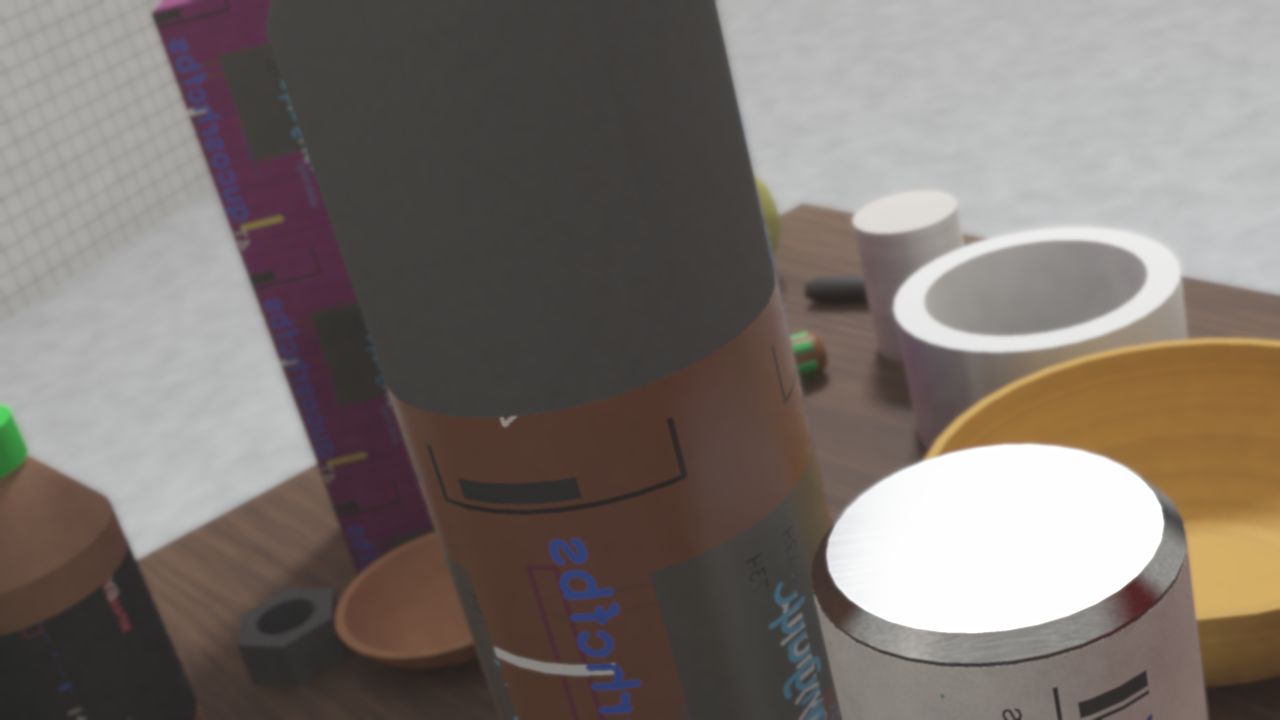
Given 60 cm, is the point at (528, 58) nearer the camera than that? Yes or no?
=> Yes
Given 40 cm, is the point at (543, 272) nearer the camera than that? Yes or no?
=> Yes
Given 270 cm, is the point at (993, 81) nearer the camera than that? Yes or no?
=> No
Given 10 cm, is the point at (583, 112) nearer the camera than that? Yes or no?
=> No
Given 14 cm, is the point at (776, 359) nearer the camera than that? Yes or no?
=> No
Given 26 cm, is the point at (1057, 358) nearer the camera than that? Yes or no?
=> No
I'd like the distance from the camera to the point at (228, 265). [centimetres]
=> 379.2 cm
